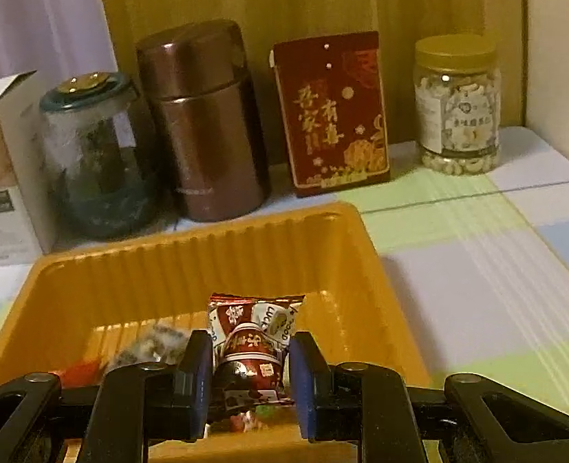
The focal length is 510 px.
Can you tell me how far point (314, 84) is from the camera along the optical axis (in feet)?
1.615

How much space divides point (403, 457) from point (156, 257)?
0.359 m

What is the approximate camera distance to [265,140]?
0.577 m

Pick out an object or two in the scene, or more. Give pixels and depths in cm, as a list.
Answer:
- tray (184,281): 41.1 cm
- red-and-white wrapped snack (252,329): 14.8 cm

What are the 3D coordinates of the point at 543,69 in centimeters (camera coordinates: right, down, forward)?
(32.9, -20.0, 56.9)

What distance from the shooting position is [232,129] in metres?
0.507

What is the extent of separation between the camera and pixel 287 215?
40.4 cm

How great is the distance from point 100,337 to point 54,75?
120.4 cm

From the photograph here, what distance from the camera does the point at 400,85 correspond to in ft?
1.964

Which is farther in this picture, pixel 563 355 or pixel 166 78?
pixel 166 78

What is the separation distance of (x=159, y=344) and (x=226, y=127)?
23.6 cm

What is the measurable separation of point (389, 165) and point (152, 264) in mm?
280

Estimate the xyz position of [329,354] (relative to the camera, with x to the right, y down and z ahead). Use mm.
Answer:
(32, 87, 360)

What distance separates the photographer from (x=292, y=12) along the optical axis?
0.543 m

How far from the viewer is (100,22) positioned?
1257 millimetres

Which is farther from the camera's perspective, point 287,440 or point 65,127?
point 65,127

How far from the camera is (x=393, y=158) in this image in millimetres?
605

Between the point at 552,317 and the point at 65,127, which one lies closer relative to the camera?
the point at 552,317
